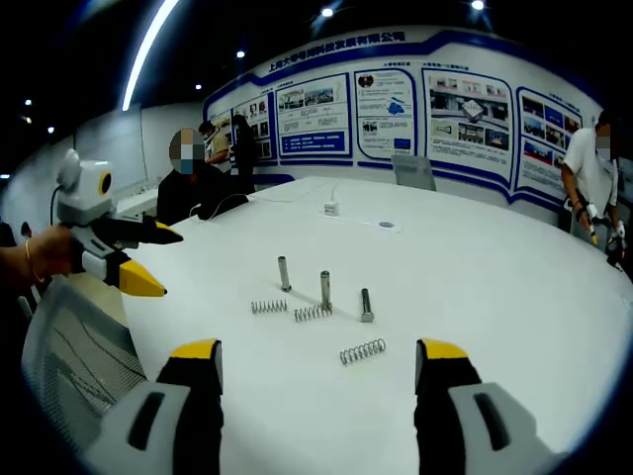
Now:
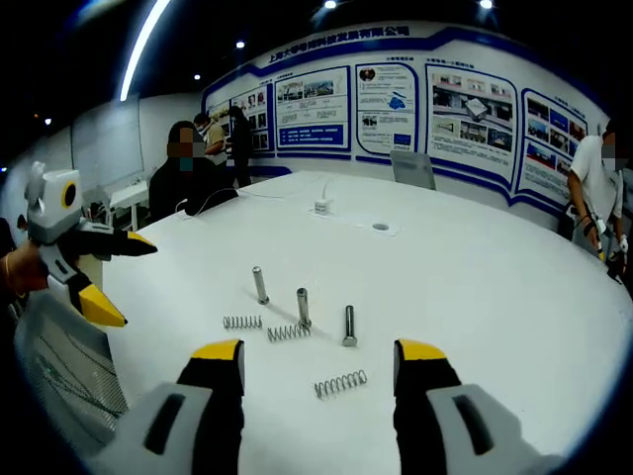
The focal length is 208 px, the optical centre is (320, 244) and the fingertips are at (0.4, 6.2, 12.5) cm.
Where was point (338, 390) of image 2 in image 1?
[360, 357]
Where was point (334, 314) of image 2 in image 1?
[352, 296]
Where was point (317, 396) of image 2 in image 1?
[342, 363]
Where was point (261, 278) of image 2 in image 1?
[285, 266]
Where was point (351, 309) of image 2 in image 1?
[366, 291]
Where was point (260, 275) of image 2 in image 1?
[284, 263]
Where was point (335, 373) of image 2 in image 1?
[358, 342]
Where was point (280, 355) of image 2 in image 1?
[305, 333]
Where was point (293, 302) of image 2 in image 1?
[314, 288]
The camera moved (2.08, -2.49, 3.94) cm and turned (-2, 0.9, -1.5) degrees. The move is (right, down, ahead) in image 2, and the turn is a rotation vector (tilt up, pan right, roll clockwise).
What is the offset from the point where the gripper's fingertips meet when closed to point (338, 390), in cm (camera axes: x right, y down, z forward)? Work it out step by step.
Same point in image 1: (360, 357)
Lens distortion: too large to triangulate
Depth ≈ 17.2 cm
Right of the camera ≈ 1.9 cm
Down from the camera ≈ 14.7 cm
From the fingertips = (right, down, depth) − fingertips = (1.9, 14.7, 17.2) − (0.4, 6.2, 12.5) = (1.5, 8.5, 4.7) cm
Is that point where the fingertips would close? no
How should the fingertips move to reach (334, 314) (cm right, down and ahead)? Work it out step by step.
Same point in image 1: (352, 296)
Lens distortion: small
With the camera's turn undone = (352, 296) rotated by (2, -0.9, 1.5) degrees = (347, 289)
Shift in y = 289 − 314 = -25 px
Pixels from centre = 289 − 244 = 45 px
Depth = (focal length × move down − pixels from centre × move ahead) ÷ shift = (208 × (-2.49) − 45 × 3.94) ÷ (-25) = (-517.92 − 177.3) ÷ (-25) = -695.22 ÷ (-25) = 27.8 cm
Right of the camera ≈ 2.0 cm
Down from the camera ≈ 9.7 cm
From the fingertips = (right, down, depth) − fingertips = (2.0, 9.7, 27.8) − (0.4, 6.2, 12.5) = (1.6, 3.5, 15.3) cm
Is that point where the fingertips would close? no
